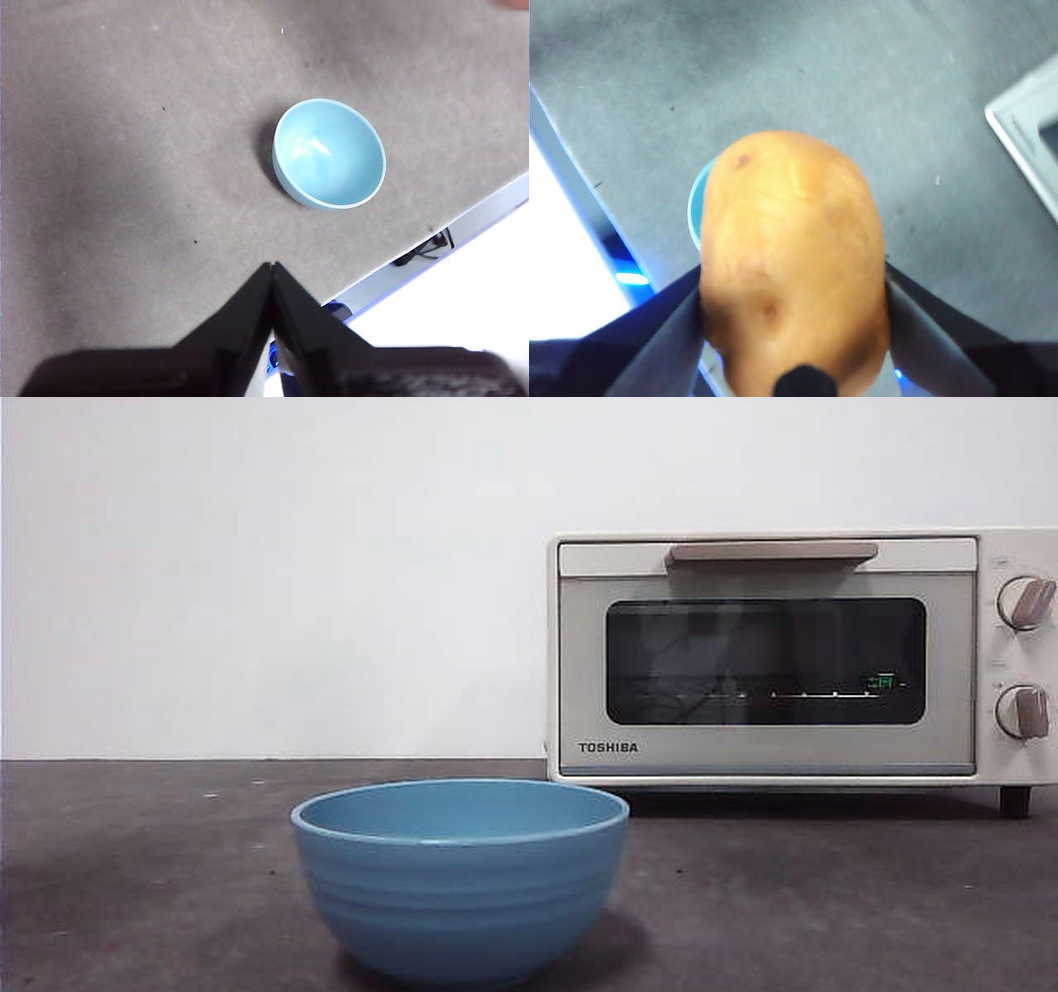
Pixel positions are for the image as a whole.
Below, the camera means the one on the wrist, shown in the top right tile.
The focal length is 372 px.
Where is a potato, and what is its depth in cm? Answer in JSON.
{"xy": [794, 247], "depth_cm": 9.2}
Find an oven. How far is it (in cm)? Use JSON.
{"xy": [1030, 125], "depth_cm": 35.2}
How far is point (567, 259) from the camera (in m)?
0.373
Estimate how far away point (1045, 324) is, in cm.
40.4
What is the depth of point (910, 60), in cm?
42.7
